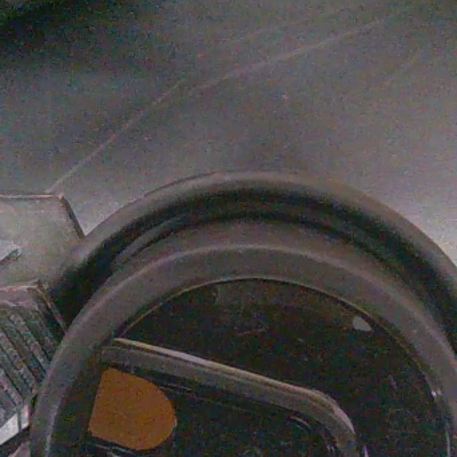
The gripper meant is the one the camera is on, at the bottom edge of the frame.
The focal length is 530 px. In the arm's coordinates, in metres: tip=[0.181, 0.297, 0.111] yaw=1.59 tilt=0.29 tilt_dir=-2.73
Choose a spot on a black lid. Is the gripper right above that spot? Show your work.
Black lid: at (267, 396)
Going straight down, the gripper lands at: (250, 444)
Gap right in the picture ≈ 0.004 m
Gap up in the picture ≈ 0.015 m
Picture right, in the arm's axes = (cos(yaw), sin(yaw)) = (cos(1.59), sin(1.59)) = (-0.019, 1.000)
Picture up, in the arm's axes = (-sin(yaw), cos(yaw)) = (-1.000, -0.019)
Move = gap right · picture right + gap up · picture up = 0.004 · (-0.019, 1.000) + 0.015 · (-1.000, -0.019) = (-0.015, 0.004) m
New position = tip + move = (0.181, 0.297) + (-0.015, 0.004) = (0.166, 0.301) m
Distance to move = √((-0.015)² + 0.004²) = 0.016 m
Lined up (within 0.02 m)? 0.016 < 0.02, so yes
